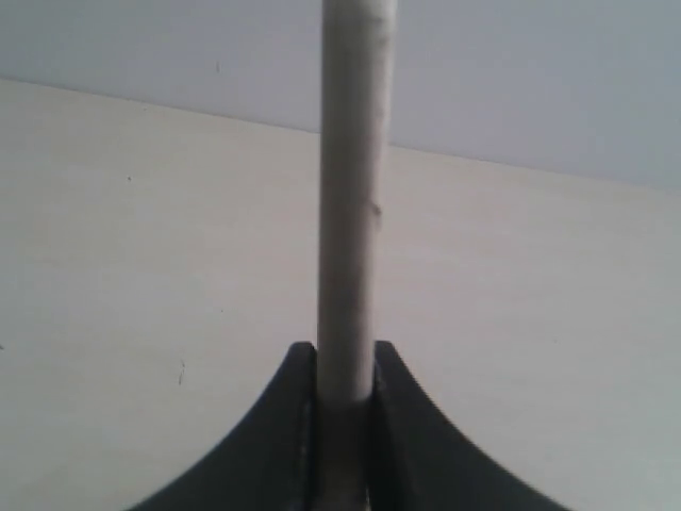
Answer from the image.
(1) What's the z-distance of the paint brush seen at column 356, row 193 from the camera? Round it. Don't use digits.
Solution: eight centimetres
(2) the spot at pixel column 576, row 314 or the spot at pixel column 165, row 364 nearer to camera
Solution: the spot at pixel column 165, row 364
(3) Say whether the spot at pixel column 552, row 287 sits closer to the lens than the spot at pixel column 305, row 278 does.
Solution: no
